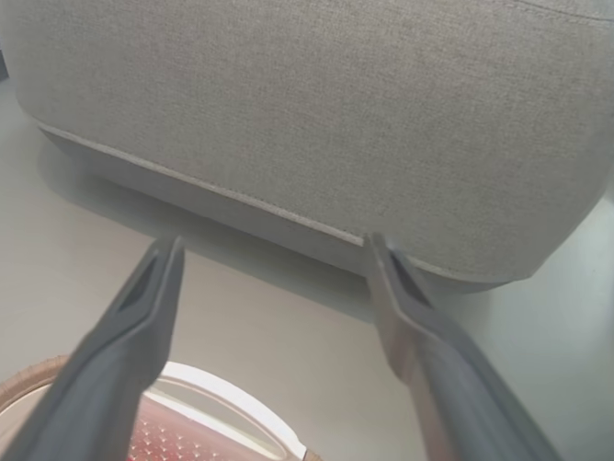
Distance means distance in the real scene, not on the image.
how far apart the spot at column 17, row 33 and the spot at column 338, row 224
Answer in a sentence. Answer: The direct distance between the spot at column 17, row 33 and the spot at column 338, row 224 works out to 32.5 centimeters.
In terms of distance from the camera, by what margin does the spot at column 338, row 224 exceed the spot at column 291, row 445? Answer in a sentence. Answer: The additional distance from the camera to the spot at column 338, row 224, beyond the spot at column 291, row 445, is 15.2 centimeters.
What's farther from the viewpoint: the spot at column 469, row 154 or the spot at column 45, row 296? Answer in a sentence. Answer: From the camera's viewpoint, the farther of the spot at column 469, row 154 and the spot at column 45, row 296 is the spot at column 45, row 296.
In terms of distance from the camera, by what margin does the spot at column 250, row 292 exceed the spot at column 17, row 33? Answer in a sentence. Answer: In this image, the spot at column 250, row 292 is behind the spot at column 17, row 33 by roughly 11.7 centimeters.
